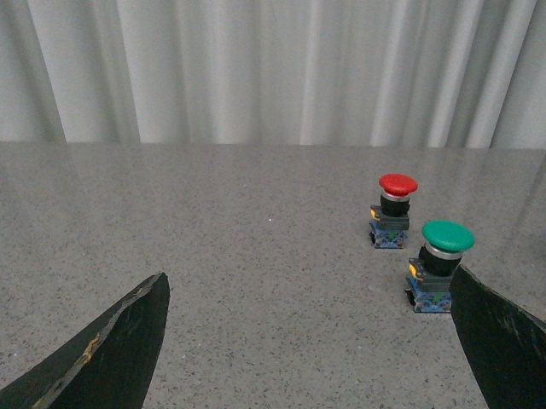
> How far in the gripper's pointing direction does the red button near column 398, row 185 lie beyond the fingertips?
231 mm
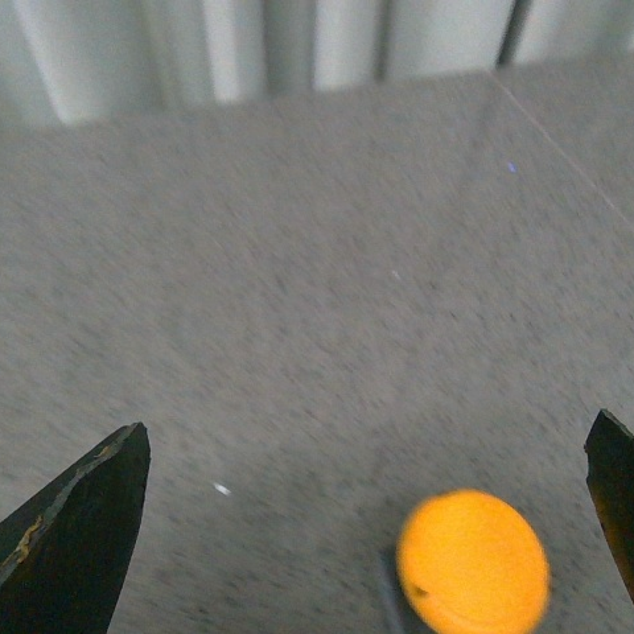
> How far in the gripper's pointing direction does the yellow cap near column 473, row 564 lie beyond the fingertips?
8 mm
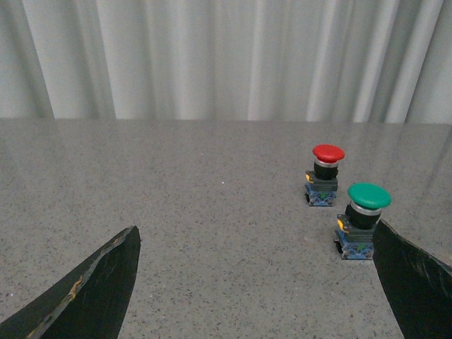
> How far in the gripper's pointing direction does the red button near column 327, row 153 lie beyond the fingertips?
232 mm
